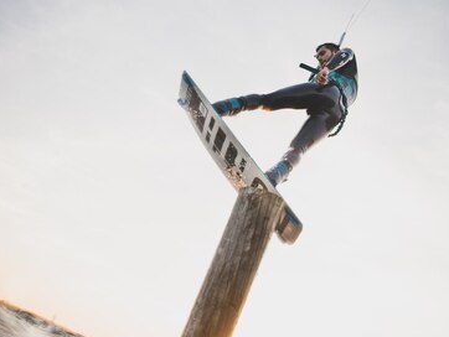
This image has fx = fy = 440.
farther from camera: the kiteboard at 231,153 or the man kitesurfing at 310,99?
The man kitesurfing is deeper.
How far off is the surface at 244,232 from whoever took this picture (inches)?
The surface at 244,232 sits about 93 inches away.
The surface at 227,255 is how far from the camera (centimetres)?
Roughly 232 centimetres from the viewpoint.
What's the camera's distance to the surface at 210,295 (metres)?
2.25 metres or so.
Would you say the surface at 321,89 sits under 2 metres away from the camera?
No
